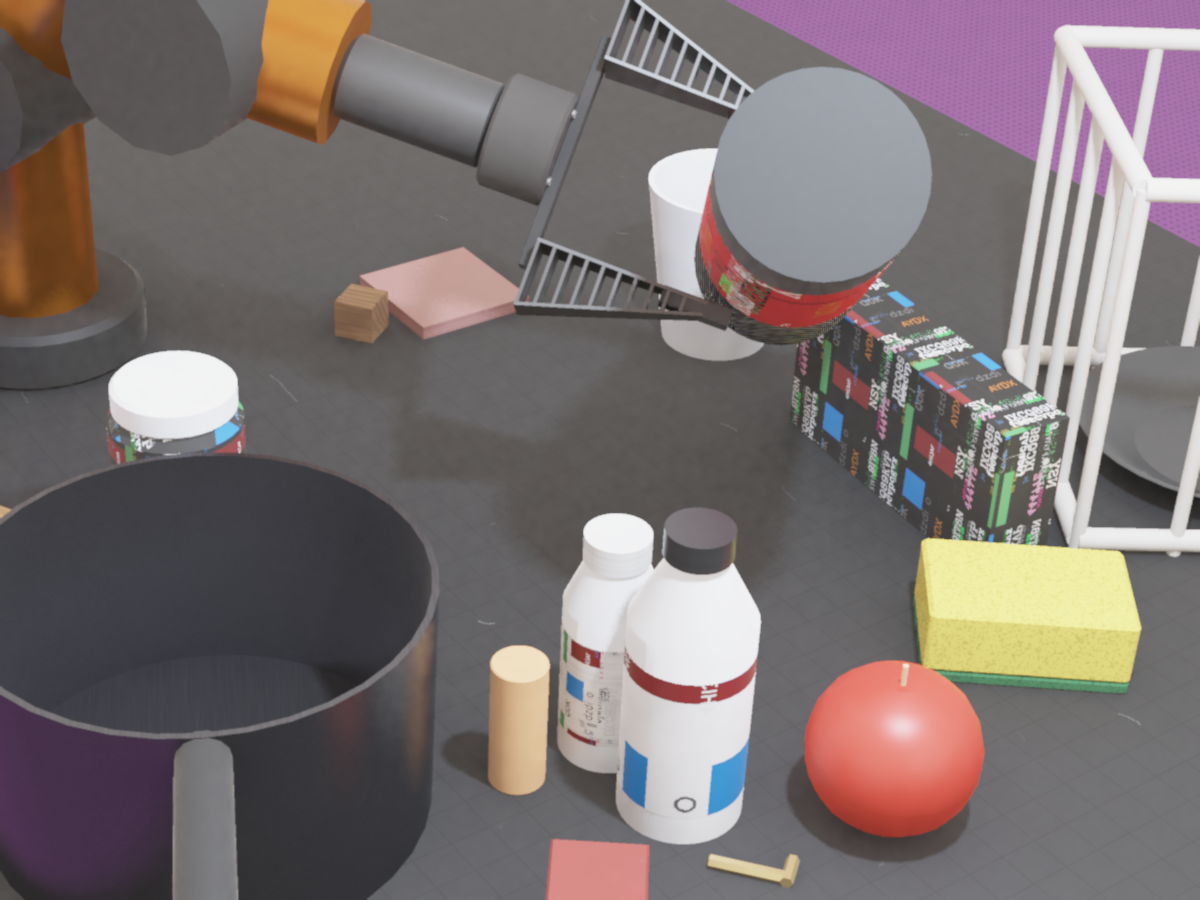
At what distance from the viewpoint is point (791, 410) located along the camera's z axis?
1260 millimetres

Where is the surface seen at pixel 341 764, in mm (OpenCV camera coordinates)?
(-102, 124, 875)

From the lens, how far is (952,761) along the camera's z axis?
0.94 metres

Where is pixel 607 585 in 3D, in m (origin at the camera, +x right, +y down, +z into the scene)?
(0.003, 0.058, 0.956)

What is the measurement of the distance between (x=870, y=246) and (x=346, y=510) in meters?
0.27

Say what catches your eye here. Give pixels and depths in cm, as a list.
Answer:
- tile (444, 292): 135.9 cm

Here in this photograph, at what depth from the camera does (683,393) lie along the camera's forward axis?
1.29 metres

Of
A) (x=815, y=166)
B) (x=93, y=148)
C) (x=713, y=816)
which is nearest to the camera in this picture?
(x=815, y=166)

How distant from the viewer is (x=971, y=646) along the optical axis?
105.6 centimetres

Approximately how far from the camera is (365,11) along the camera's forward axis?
1.05 metres

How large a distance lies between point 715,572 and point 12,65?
0.50 metres

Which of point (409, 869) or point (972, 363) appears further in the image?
point (972, 363)

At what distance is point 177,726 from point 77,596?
7.4cm

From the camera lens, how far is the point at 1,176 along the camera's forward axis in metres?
1.21

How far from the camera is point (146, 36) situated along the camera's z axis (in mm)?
1014

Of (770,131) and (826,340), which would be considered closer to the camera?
(770,131)

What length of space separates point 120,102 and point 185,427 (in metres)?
0.16

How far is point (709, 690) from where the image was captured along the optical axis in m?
0.92
